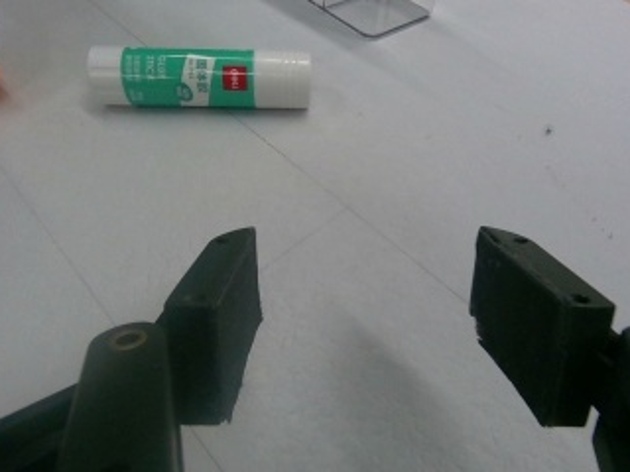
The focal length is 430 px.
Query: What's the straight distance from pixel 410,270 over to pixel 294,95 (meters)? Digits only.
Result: 0.097
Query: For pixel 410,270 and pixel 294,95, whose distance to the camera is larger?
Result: pixel 294,95
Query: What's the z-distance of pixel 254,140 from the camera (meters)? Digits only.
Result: 0.195
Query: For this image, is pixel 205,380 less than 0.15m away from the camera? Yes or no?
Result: Yes
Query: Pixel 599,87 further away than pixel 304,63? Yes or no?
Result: Yes
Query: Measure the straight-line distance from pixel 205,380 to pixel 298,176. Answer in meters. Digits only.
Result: 0.122
